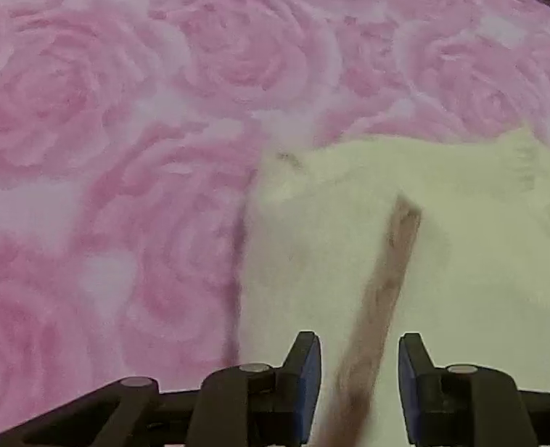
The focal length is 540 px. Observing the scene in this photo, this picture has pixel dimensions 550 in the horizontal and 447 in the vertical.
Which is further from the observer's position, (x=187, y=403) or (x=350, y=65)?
(x=350, y=65)

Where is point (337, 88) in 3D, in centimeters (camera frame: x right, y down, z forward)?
(3.7, -8.3, 32.4)

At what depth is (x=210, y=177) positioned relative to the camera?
26.9cm

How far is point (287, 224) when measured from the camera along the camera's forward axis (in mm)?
254

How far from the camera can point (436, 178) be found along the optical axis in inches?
11.77

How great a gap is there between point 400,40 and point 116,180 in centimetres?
22.7

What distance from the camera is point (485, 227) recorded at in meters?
0.29

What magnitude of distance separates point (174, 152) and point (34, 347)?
0.12m

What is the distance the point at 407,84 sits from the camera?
0.34 meters

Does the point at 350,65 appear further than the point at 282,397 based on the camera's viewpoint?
Yes

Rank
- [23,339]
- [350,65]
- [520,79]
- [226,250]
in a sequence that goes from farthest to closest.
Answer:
[520,79] > [350,65] > [226,250] > [23,339]

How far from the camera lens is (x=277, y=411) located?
0.10 metres

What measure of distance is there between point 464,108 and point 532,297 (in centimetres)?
14.3

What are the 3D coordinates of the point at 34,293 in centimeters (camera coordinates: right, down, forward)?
(-10.5, 3.0, 21.6)

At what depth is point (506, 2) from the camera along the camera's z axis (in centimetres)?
43.9

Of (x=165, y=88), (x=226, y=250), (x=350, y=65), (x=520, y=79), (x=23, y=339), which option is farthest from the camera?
(x=520, y=79)

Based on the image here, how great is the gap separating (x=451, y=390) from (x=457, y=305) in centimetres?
16.6

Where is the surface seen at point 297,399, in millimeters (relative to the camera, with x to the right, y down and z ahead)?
(4, 34, 101)

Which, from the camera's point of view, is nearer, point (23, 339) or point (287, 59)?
point (23, 339)

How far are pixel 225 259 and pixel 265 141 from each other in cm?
7.5

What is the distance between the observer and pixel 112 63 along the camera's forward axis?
0.945ft

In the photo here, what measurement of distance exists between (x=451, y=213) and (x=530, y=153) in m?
0.11

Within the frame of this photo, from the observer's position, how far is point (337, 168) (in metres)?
0.28
